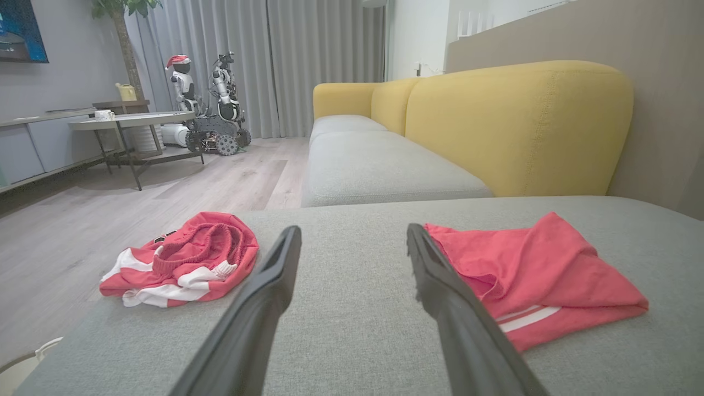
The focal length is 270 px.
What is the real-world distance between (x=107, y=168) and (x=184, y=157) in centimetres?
73.4

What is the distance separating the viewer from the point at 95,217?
1.409 metres

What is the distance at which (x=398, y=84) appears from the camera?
1961 millimetres

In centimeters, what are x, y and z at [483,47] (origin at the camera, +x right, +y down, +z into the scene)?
(69.9, -86.2, 139.9)

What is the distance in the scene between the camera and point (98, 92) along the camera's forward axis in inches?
96.87

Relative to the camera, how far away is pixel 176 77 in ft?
9.928

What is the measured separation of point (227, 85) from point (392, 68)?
1.794 metres

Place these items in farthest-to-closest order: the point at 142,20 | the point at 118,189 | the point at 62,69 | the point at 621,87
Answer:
1. the point at 142,20
2. the point at 62,69
3. the point at 118,189
4. the point at 621,87

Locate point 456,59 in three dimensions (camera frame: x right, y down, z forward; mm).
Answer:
(667, -962, 1698)

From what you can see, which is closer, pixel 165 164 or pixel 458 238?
pixel 458 238

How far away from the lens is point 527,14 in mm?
1400

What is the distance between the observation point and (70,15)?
2145mm

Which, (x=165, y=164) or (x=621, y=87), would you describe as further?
(x=165, y=164)

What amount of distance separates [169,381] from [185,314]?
0.259ft

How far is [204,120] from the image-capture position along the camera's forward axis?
2.793m

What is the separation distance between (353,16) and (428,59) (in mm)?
1804

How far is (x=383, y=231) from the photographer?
441 millimetres

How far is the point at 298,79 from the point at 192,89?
1284mm

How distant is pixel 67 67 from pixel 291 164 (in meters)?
2.056

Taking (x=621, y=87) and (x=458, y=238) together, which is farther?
(x=621, y=87)

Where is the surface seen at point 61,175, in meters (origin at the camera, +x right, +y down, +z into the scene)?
(-2.428, -0.288, 2.138)

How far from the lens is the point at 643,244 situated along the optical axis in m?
0.400

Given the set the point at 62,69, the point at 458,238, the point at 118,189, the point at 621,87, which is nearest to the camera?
the point at 458,238
